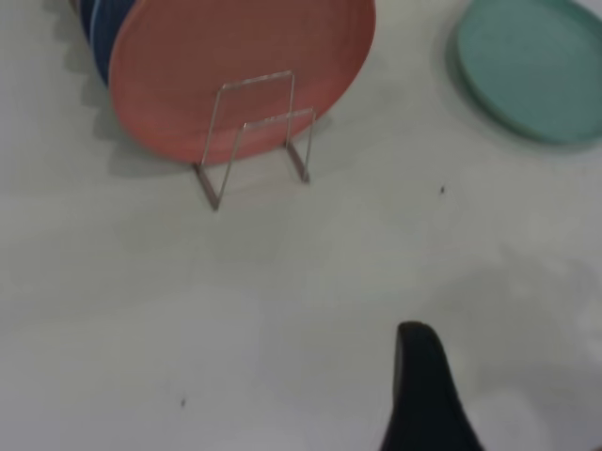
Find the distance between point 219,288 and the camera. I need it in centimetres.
around 44.8 centimetres
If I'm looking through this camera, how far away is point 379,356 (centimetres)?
around 45.0 centimetres
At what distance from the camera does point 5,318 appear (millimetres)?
around 410 millimetres
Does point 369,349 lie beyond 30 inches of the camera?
no
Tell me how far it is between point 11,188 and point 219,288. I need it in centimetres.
around 17.9 centimetres
